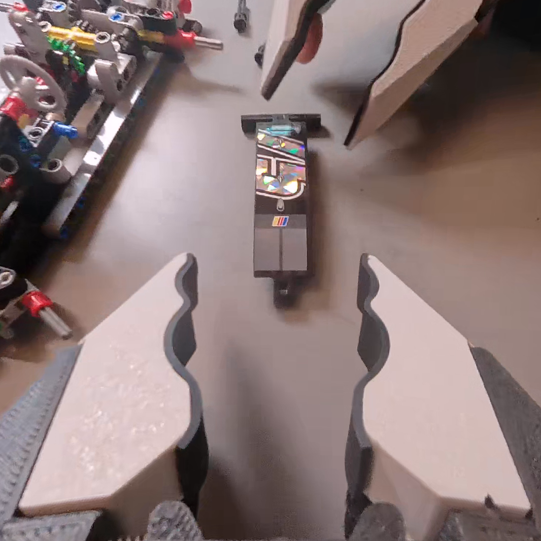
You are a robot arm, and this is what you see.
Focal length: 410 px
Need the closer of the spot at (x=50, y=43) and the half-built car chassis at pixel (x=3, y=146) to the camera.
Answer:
the half-built car chassis at pixel (x=3, y=146)
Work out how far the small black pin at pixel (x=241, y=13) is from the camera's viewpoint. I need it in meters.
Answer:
0.250 meters
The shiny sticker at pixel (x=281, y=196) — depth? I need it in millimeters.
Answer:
177 millimeters
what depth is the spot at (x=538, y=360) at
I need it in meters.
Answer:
0.155 meters
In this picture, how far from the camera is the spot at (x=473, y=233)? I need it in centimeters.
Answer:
18.2 centimeters
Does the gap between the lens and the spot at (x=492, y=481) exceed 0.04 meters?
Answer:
yes
